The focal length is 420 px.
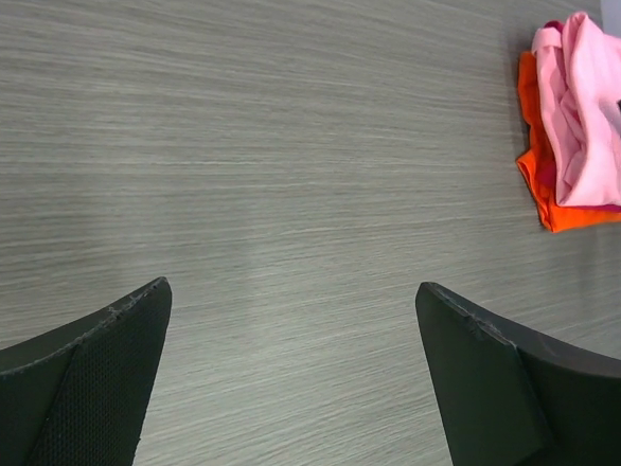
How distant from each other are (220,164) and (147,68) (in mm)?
77

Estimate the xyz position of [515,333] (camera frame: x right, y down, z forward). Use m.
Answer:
(0.047, 0.023, 0.096)

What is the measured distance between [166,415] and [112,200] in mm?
137

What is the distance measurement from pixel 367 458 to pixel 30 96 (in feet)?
1.12

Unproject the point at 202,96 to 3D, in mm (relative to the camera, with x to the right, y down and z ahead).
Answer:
(-74, -94, 287)

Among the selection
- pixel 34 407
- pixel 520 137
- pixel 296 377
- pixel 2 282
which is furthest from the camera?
pixel 520 137

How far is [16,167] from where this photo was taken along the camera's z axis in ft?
0.75

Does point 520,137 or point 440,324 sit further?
point 520,137

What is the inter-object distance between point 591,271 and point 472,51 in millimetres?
307

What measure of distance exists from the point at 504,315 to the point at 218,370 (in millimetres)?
298

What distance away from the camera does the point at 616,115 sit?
43.2cm

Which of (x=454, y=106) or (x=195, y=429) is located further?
(x=454, y=106)

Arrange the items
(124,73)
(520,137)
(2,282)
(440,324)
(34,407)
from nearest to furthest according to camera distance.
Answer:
(34,407)
(440,324)
(2,282)
(124,73)
(520,137)

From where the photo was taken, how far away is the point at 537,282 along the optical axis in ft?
1.49

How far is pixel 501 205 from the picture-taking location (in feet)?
1.43

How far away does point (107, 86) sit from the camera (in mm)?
257

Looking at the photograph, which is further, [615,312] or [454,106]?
[615,312]

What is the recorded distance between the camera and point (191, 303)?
0.27 meters

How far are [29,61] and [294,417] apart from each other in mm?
283

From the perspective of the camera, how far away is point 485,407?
97 millimetres

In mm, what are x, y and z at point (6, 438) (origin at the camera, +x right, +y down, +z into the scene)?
(-48, 33, 64)

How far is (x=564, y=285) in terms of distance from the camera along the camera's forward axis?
47.9 cm

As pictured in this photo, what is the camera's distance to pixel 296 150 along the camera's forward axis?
319mm
